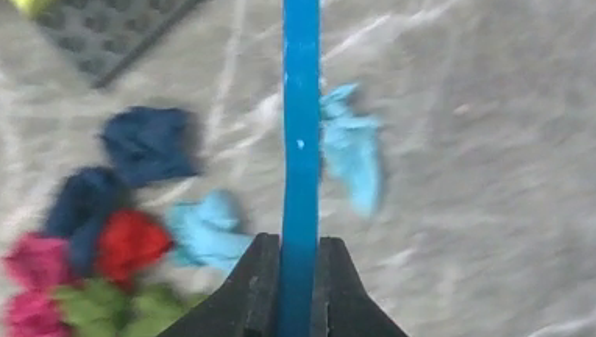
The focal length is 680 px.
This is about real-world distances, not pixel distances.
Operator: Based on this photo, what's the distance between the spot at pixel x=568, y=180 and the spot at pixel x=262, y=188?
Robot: 160mm.
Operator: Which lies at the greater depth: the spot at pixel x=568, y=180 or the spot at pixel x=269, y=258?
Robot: The spot at pixel x=568, y=180.
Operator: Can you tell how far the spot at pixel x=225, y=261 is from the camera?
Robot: 352mm.
